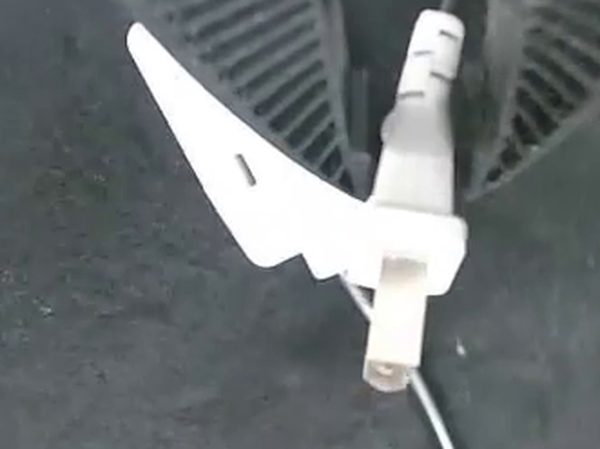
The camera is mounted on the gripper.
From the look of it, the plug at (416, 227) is 5 inches from the camera.
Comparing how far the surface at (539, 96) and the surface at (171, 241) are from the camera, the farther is the surface at (171, 241).
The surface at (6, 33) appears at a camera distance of 7 inches.
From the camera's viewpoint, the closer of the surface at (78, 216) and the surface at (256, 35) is the surface at (256, 35).
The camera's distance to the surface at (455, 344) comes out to 7 inches.
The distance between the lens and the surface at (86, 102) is 7 inches.
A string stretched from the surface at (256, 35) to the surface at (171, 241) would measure 3 inches.
